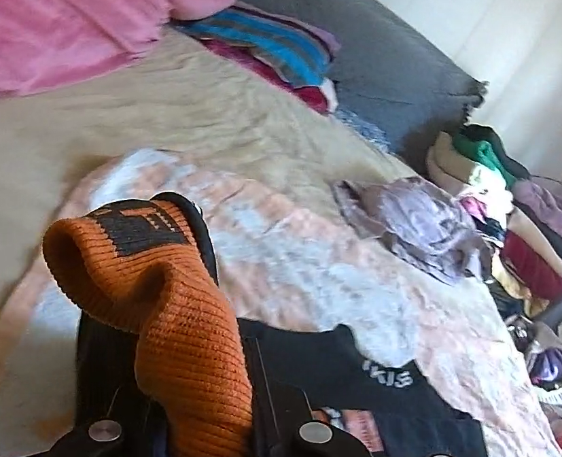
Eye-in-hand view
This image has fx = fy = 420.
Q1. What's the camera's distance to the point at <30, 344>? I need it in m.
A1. 0.24 m.

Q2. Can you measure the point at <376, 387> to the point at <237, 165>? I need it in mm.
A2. 452 mm.

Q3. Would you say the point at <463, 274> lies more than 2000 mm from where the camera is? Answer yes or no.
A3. No.

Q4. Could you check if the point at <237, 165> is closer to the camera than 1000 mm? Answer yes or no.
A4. Yes.

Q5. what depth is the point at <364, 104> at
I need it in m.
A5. 2.01 m.

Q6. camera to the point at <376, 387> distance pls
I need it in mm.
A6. 432 mm.

